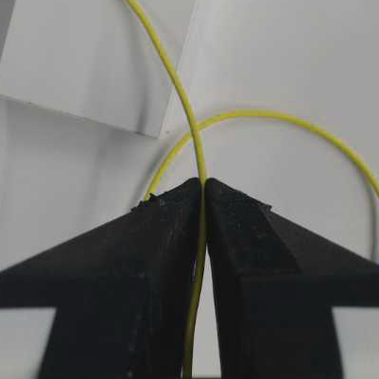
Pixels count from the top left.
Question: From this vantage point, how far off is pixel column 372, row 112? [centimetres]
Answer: Maybe 22.5 cm.

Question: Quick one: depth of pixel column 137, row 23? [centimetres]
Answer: Close to 19.5 cm.

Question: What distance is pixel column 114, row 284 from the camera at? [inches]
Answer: It's roughly 2.9 in from the lens.

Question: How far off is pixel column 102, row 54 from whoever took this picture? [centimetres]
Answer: It's 19.5 cm away.

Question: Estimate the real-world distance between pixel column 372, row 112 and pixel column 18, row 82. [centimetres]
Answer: The distance is about 12.9 cm.

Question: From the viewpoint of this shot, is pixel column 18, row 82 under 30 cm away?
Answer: yes

